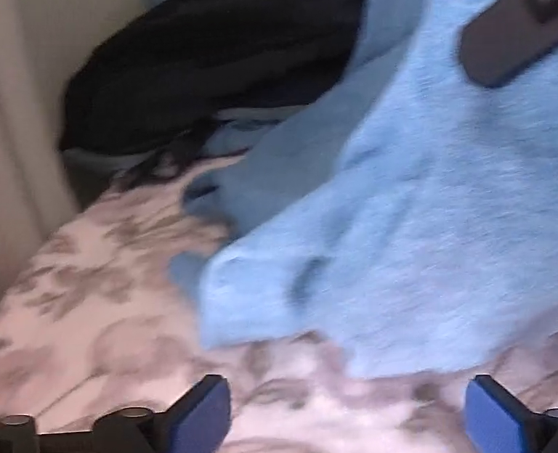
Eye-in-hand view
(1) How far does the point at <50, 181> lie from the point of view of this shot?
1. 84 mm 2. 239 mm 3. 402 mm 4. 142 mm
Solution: 3. 402 mm
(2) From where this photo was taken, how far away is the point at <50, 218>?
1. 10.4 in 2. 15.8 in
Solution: 2. 15.8 in
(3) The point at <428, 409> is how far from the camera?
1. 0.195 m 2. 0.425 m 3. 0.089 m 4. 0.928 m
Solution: 1. 0.195 m
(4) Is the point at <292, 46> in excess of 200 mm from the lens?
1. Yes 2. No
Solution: 1. Yes
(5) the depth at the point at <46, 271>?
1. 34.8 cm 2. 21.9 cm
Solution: 1. 34.8 cm
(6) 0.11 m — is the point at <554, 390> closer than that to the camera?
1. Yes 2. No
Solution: 2. No
